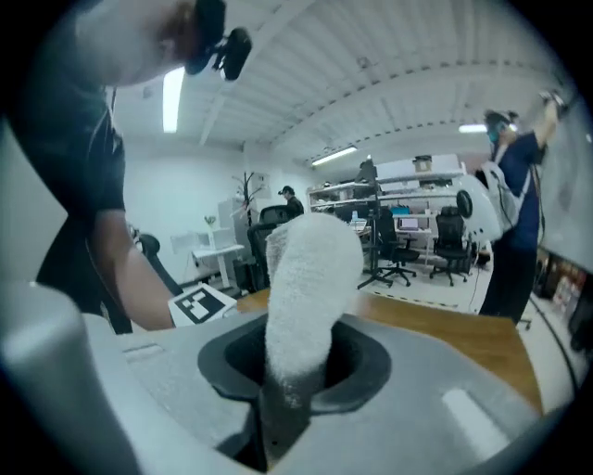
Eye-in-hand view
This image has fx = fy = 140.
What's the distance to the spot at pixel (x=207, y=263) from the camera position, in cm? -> Approximately 228.2 cm.
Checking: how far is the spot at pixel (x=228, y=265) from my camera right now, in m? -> Maybe 2.220 m.
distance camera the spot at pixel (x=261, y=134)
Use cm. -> Estimated at 246.9 cm.
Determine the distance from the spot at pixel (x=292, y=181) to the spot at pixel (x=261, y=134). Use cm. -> 140.8 cm
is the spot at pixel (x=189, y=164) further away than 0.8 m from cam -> yes
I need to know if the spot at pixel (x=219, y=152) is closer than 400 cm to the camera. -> yes
